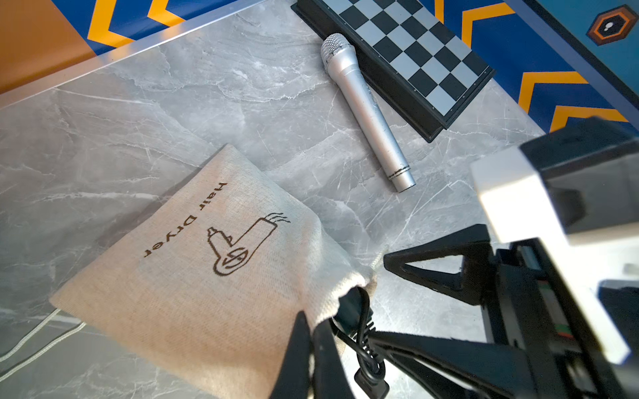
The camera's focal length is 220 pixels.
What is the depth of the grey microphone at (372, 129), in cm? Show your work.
Real size ≈ 23.0 cm
Edge pixels: (329, 35), (401, 191)
Size in the image = √((401 - 329)² + (191 - 35)²) = 172 px
Distance from the camera = focal length · real size / size in the image = 220 · 23.0 / 172 = 29.4 cm
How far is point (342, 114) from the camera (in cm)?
34.0
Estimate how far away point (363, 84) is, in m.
0.313
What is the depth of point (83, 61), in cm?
32.0
